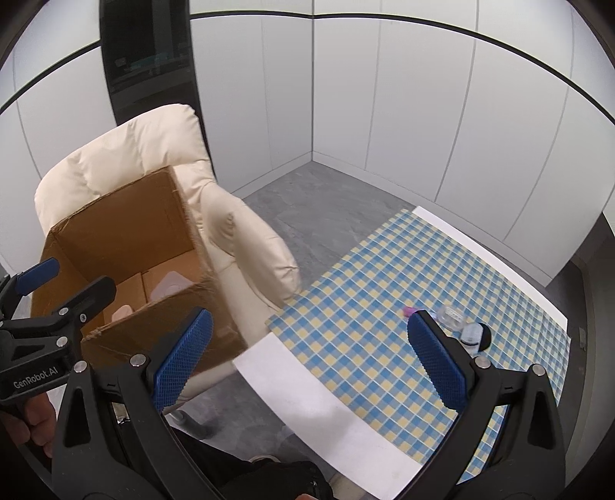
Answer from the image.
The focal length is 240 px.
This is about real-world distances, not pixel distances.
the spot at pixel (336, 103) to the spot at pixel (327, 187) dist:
531 millimetres
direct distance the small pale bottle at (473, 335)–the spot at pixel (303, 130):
1466 millimetres
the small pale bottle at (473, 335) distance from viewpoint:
299 millimetres
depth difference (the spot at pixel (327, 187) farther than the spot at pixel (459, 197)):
350 millimetres
